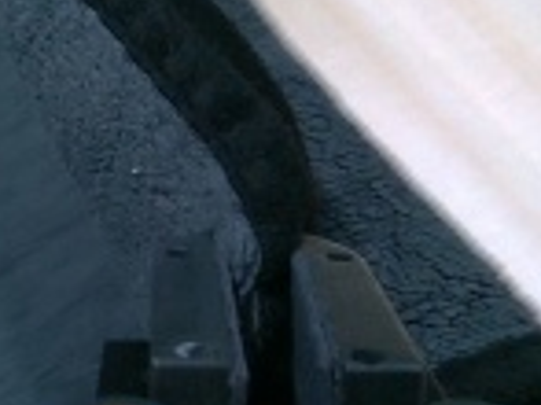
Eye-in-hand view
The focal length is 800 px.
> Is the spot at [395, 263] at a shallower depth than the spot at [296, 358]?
No.
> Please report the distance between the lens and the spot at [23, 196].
Approximately 7.2 inches.
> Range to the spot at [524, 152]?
The spot at [524, 152] sits about 8.0 inches away.
